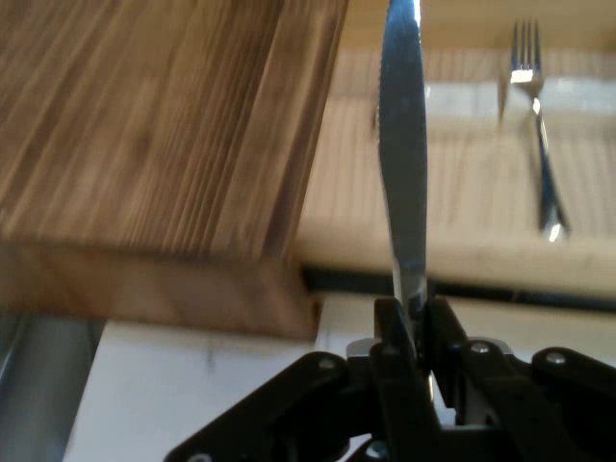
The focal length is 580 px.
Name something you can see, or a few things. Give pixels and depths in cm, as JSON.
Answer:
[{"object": "table knife", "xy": [403, 164], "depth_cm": 16.6}]

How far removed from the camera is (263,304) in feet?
1.40

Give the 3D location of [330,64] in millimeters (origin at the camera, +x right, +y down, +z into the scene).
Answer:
(16, -125, 437)

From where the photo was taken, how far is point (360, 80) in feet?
1.91

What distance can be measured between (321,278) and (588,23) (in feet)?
1.17

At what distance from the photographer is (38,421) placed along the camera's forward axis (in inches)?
18.84

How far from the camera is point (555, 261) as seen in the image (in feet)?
1.19

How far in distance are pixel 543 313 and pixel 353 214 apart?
168mm

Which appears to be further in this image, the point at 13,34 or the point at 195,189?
the point at 13,34

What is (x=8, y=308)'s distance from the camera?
20.10 inches

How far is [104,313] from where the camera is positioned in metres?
0.48

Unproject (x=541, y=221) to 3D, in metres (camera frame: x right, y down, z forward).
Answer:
(0.188, -0.007, 0.473)

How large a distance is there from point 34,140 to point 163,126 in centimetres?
9.8

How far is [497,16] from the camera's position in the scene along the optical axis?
55.3cm

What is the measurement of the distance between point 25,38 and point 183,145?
0.685ft

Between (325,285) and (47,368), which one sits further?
(47,368)

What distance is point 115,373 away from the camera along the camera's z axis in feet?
1.56
